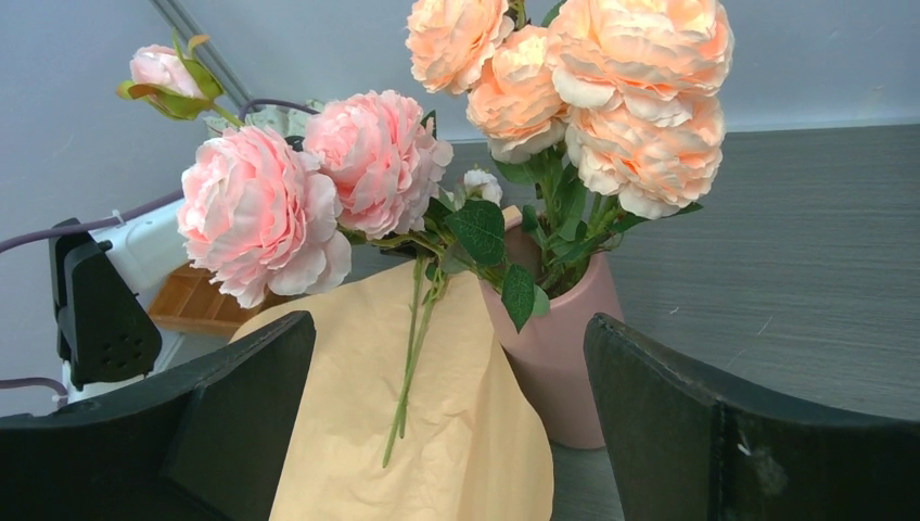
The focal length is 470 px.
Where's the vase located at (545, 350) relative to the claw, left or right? right
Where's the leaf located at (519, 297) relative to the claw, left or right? right
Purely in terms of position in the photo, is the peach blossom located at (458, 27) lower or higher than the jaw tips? higher
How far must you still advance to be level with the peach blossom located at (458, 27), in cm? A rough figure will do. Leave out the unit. 17
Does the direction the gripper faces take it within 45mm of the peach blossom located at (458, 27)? yes
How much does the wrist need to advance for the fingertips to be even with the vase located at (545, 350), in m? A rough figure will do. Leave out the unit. 0.09
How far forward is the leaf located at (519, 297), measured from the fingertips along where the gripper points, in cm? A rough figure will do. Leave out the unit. 9
